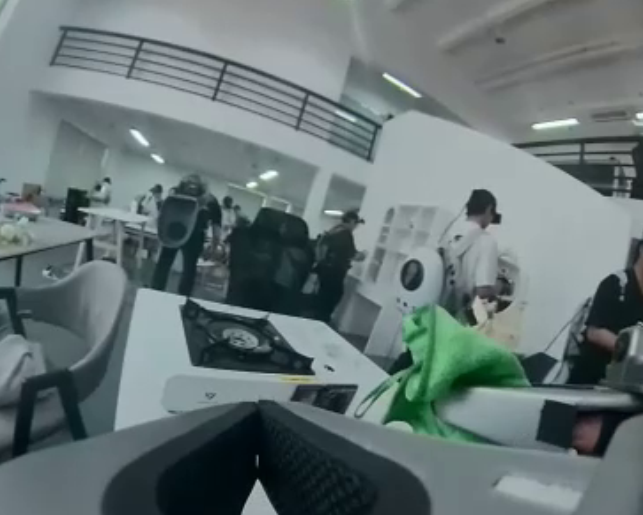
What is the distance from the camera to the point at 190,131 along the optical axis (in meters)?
3.871

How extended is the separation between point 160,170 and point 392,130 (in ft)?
14.778

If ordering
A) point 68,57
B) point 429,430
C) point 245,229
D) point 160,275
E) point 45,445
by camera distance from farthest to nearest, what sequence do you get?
point 68,57 → point 160,275 → point 245,229 → point 45,445 → point 429,430

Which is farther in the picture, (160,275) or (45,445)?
(160,275)

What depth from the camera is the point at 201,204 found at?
1.906 m

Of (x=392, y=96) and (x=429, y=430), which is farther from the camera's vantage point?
(x=392, y=96)

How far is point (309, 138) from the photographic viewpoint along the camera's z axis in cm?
435.6

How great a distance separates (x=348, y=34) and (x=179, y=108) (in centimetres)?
344.4

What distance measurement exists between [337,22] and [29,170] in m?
6.208

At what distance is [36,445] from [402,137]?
195.08 inches

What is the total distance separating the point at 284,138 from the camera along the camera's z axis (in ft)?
13.753

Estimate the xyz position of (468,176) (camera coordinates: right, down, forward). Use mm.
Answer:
(1702, -918, 2957)

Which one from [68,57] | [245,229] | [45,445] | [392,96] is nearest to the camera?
[45,445]

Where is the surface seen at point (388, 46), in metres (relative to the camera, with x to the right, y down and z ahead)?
(1.487, -4.057, 4.559)

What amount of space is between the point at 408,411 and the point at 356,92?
18.456 ft

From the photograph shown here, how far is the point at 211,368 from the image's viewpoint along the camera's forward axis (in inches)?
12.97

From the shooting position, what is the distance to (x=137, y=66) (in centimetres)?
309.3

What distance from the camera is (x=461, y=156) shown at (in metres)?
3.100

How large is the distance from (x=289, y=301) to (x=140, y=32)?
16.473 feet

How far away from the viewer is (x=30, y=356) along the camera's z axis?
1.342 ft

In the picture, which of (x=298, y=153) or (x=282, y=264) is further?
(x=298, y=153)

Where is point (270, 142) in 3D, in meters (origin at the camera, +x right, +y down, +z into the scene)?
(-0.776, -1.882, 4.104)

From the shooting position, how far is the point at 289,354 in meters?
0.457
